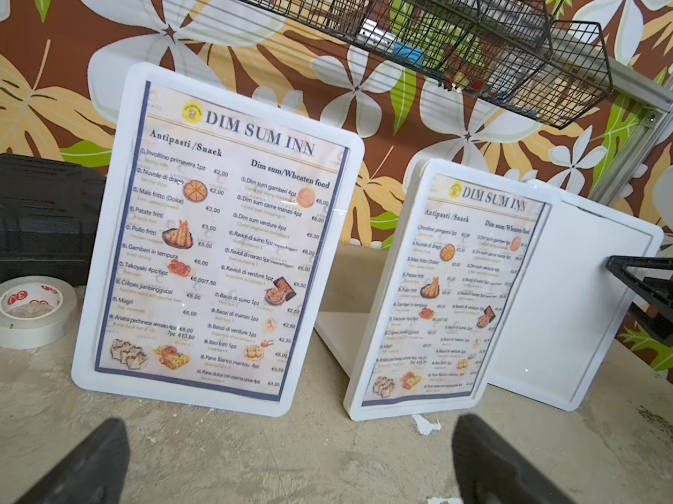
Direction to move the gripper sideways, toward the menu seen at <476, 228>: right.
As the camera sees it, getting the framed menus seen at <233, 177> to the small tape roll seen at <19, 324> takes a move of 16.5 cm to the left, 10.2 cm down and 1.7 cm forward.
